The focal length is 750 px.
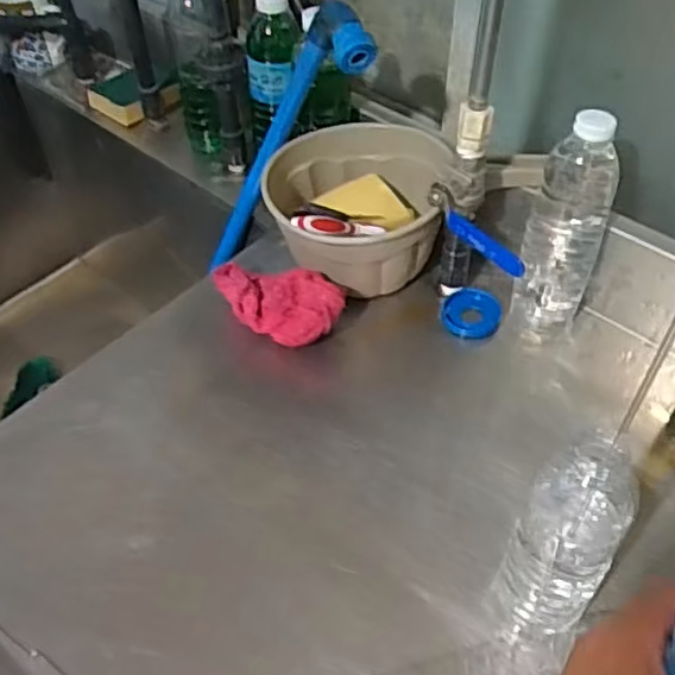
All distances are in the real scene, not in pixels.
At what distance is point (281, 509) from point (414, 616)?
0.443 ft

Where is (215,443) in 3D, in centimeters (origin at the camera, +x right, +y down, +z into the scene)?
(-10.5, 9.2, 64.4)

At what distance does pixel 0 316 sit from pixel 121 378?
67.0 cm

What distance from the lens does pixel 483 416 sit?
672 millimetres

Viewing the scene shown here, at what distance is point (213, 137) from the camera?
0.901 metres

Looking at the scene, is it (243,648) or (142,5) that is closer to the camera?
(243,648)

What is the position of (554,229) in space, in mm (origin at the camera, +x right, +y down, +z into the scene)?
(190, -94, 657)

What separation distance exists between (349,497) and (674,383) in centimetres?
31.5

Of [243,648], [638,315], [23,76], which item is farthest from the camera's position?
[23,76]

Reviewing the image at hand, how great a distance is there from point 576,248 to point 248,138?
1.307ft

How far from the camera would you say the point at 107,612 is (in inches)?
22.08

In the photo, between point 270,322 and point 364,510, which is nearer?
point 364,510

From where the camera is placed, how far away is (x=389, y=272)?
70.5 centimetres

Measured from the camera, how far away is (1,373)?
1.199m

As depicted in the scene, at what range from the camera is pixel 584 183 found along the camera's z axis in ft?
1.983

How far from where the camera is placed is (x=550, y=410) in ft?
2.209

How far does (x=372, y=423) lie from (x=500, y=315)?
173mm

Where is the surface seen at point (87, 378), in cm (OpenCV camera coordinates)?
(-22.5, 3.7, 67.4)

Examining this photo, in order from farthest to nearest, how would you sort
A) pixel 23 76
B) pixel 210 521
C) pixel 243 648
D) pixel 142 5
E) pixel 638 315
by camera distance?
pixel 23 76 > pixel 142 5 > pixel 638 315 > pixel 210 521 > pixel 243 648

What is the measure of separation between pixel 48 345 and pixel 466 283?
77.2cm

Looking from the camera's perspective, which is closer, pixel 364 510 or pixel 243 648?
pixel 243 648

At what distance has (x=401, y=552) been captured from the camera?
0.587m

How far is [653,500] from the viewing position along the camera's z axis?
592 mm
